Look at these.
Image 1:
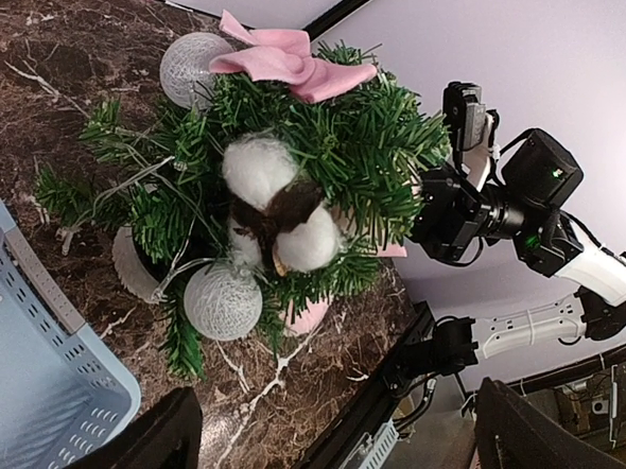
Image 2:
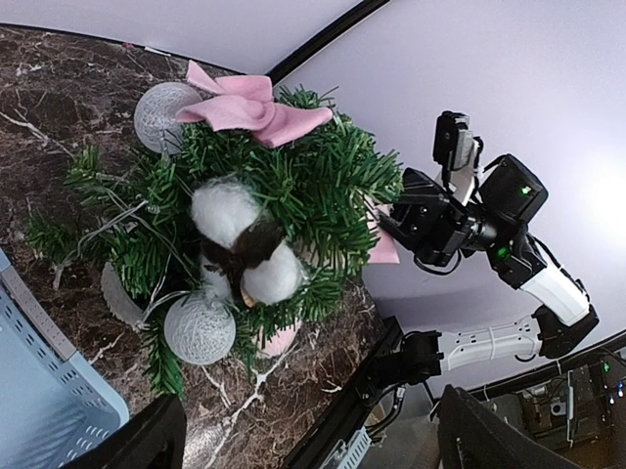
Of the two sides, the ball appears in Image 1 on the left.
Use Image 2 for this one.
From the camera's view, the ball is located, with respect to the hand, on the left.
